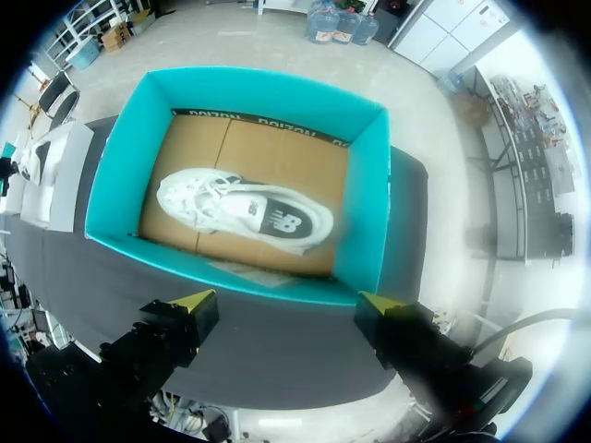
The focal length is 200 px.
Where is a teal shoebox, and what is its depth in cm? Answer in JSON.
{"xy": [317, 106], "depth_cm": 27.4}
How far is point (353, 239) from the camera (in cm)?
30.4
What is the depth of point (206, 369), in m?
0.307
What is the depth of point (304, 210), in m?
0.276
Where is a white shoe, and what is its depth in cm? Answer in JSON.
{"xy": [210, 200], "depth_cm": 25.6}
